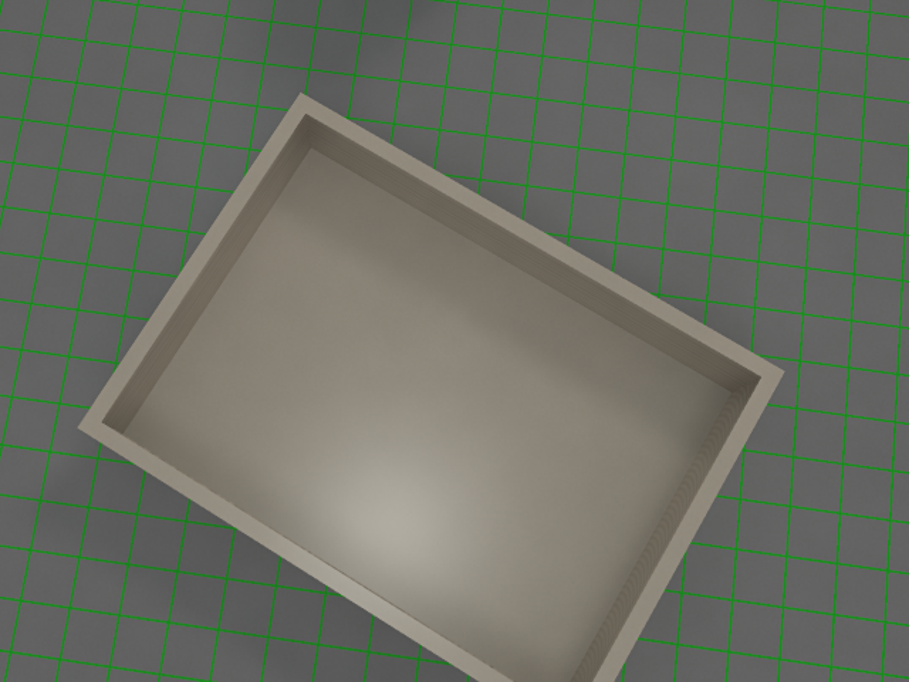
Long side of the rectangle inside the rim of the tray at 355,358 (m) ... 0.145
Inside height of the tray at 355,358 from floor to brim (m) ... 0.027
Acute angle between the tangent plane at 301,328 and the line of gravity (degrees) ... 90
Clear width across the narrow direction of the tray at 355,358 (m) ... 0.103
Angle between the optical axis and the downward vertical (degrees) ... 12
